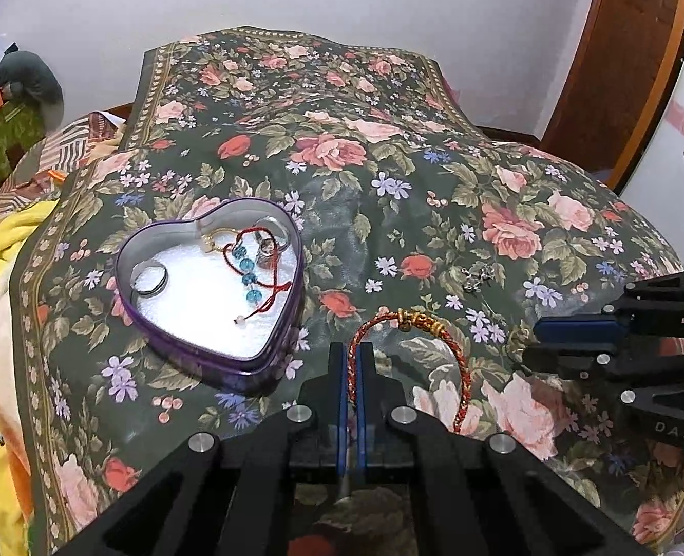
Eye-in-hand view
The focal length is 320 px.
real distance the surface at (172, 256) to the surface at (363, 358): 115 millimeters
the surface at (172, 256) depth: 152 millimeters
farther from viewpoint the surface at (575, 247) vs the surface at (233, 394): the surface at (575, 247)
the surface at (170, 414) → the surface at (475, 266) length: 208 millimeters
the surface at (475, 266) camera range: 210 millimeters
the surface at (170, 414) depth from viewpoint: 118 millimeters
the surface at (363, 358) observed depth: 109 millimeters
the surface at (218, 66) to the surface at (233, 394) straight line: 627 millimeters
